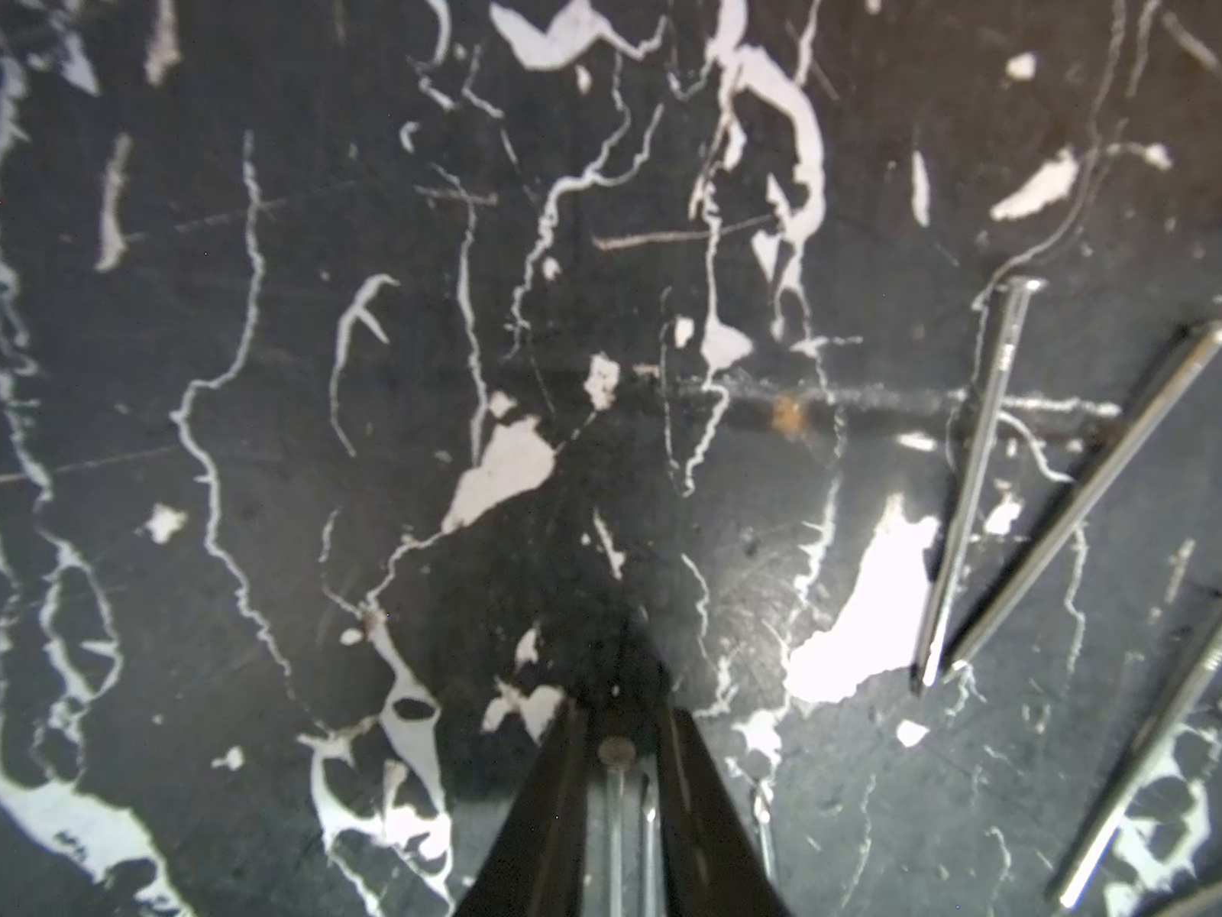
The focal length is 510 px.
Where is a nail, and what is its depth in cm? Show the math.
Pixel: (1023, 288)
Edge pixels: (915, 689), (1027, 277)
Apparent span = √((1027 - 915)² + (689 - 277)²) = 427 px
Actual span ≈ 7.3 cm
Distance = focal length · actual span / apparent span = 510 · 7.3 / 427 = 8.7 cm
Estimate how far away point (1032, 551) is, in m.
0.095
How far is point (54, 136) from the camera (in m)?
0.072
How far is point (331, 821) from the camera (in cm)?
9.6
